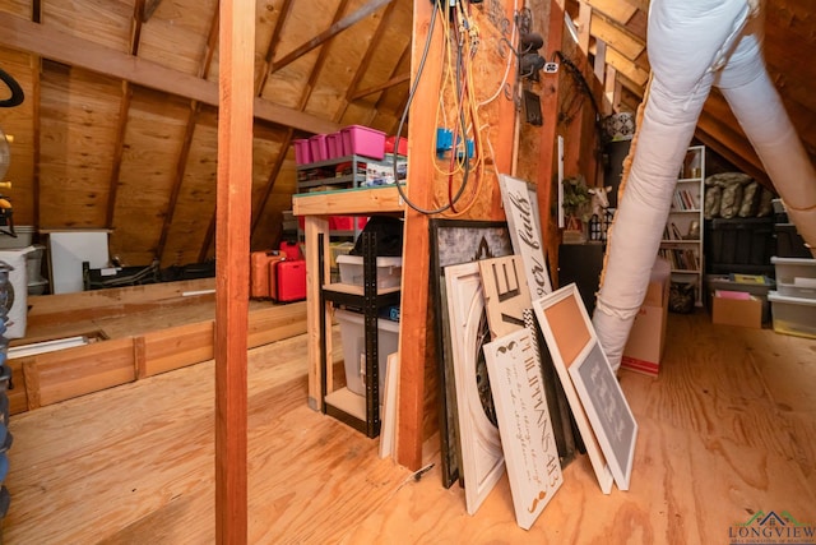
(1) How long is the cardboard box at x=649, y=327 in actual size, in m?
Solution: 0.582
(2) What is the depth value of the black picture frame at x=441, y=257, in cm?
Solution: 148.8
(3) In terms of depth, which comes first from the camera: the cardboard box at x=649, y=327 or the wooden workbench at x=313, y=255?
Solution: wooden workbench
